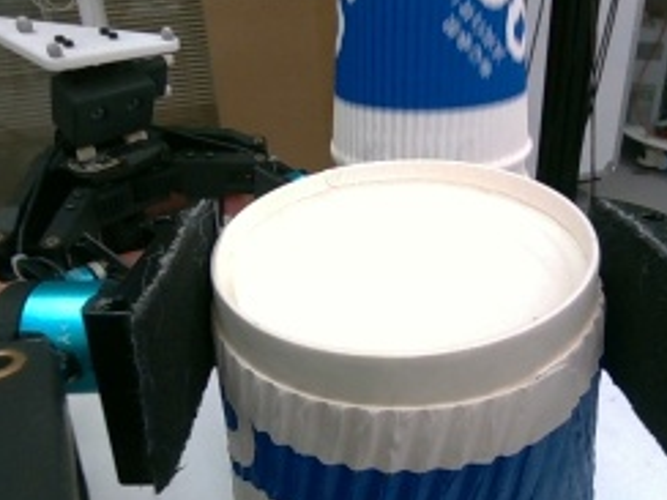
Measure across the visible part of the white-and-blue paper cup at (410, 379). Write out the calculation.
Real size ≈ 5.5 cm
Endpoints: (220, 379), (591, 379)
Size in the image = 591 − 220 = 371 px
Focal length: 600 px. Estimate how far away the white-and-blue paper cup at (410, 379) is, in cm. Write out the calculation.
Depth = focal length × real size / size in the image = 600 × 5.5 / 371 = 8.9 cm
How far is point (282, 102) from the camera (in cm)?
188.1
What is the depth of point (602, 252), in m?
0.10
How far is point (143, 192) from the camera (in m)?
0.29
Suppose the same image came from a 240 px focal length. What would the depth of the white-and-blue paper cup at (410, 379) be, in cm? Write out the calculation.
Depth = focal length × real size / size in the image = 240 × 5.5 / 371 = 3.6 cm
